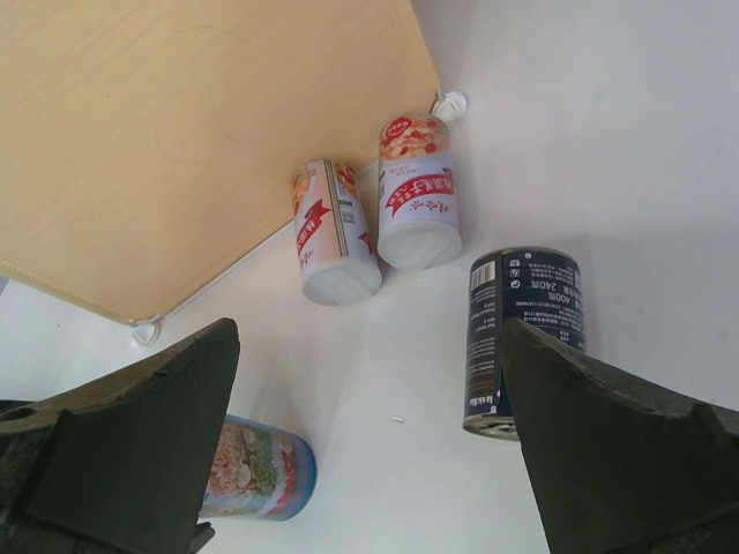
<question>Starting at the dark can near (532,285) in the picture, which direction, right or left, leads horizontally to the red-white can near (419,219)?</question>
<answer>left</answer>
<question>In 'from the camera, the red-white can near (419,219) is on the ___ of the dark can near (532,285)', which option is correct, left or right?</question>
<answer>left</answer>
